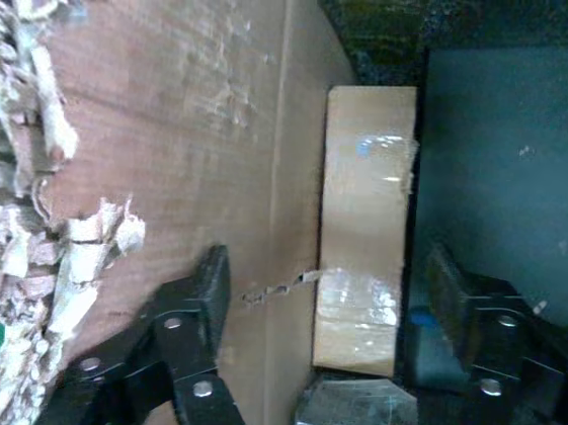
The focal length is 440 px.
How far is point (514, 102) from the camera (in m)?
0.257
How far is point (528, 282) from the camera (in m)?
0.266
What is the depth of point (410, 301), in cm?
28.5
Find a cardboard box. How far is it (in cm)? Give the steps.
Pixel: (372, 111)
Opposite edges: (357, 372), (374, 87)
Apparent size = sqrt((374 - 357)^2 + (372 - 87)^2) = 286 px
Physical size: about 18.1 cm
Depth = focal length * physical size / apparent size = 440 * 18.1 / 286 = 27.8 cm
